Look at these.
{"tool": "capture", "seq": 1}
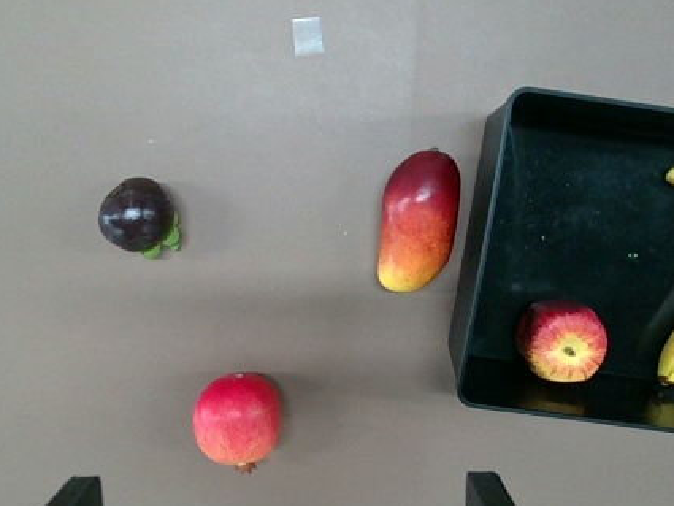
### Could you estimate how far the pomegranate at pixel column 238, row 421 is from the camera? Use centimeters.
50.9

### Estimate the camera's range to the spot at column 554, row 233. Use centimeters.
54.9

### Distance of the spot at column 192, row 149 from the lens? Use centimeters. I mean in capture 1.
53.5

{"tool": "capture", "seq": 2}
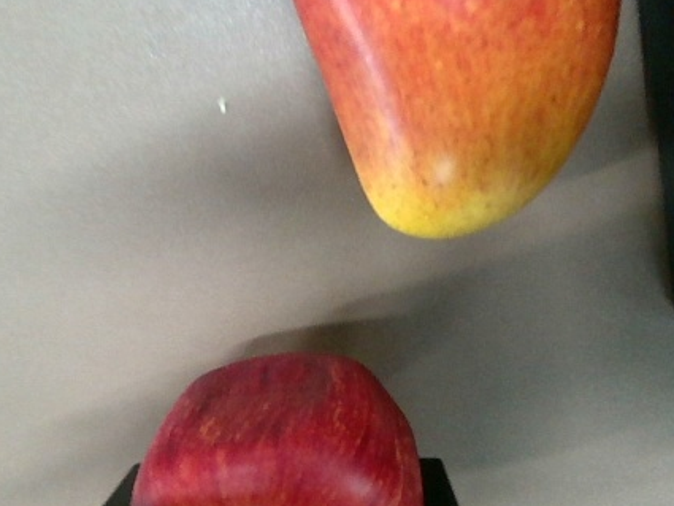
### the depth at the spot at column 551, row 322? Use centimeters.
17.9

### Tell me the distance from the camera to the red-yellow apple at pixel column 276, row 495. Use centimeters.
12.1

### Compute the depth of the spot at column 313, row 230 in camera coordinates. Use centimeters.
17.1

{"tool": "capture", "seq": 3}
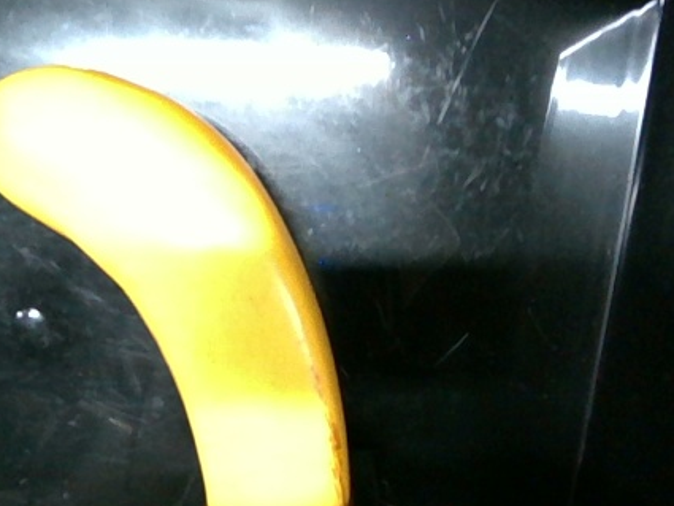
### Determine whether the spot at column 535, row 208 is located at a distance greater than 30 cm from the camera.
no

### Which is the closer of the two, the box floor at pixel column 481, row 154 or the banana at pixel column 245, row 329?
banana

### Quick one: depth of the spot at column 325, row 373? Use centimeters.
12.2

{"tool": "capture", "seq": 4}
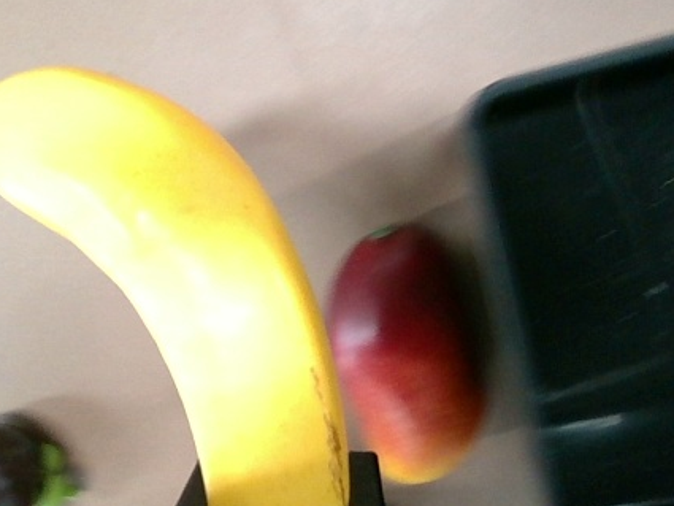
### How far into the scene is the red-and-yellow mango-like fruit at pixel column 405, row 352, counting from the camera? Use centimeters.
24.4

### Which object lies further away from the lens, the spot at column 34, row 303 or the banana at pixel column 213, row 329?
spot at column 34, row 303

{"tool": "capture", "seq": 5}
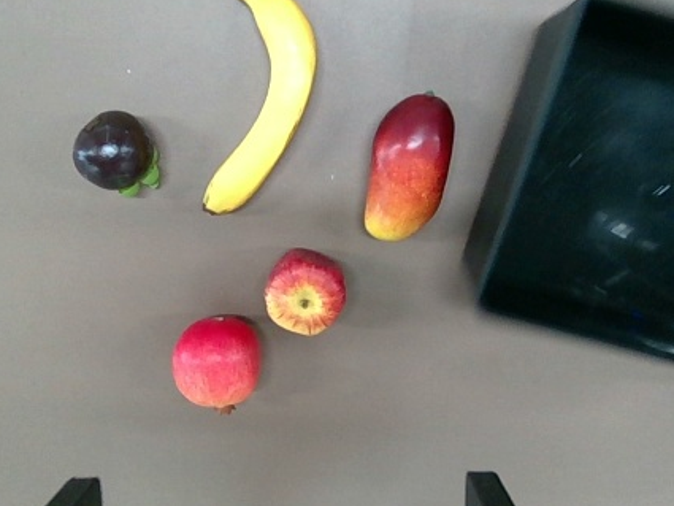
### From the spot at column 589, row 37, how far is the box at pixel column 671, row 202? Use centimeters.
16.4

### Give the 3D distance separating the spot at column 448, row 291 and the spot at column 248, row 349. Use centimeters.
18.7

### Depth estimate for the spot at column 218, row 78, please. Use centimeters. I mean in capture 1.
52.5

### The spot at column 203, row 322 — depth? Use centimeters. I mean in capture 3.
11.9

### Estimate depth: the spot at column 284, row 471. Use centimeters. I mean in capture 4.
12.6

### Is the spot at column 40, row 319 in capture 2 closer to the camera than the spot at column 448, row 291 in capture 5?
yes

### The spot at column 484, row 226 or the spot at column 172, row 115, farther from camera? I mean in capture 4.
spot at column 484, row 226

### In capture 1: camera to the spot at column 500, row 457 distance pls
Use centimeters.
58.6

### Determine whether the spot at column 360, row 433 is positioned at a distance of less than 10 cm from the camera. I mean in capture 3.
no

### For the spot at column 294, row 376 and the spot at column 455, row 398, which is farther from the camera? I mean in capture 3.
spot at column 455, row 398

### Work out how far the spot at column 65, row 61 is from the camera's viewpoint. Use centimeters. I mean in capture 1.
52.3

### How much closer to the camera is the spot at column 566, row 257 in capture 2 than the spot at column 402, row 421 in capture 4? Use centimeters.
8.5

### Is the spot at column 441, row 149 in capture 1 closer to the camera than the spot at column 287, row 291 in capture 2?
no

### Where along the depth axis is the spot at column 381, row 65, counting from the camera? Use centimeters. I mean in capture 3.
15.0

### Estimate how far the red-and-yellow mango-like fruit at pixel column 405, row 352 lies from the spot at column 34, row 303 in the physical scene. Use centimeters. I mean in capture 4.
20.2

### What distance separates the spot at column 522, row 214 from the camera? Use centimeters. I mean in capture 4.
27.8

